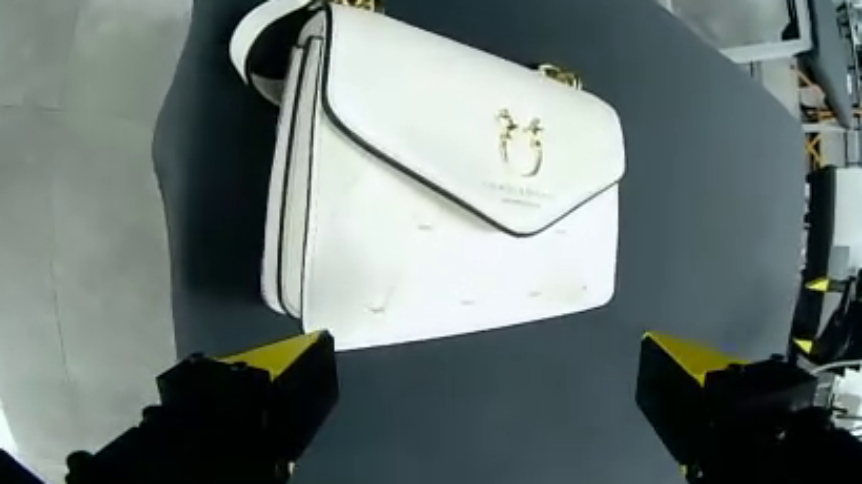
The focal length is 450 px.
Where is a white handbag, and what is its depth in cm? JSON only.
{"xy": [440, 203], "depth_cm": 18.1}
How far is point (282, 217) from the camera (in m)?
0.156
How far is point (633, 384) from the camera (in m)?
0.408
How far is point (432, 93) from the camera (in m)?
0.176
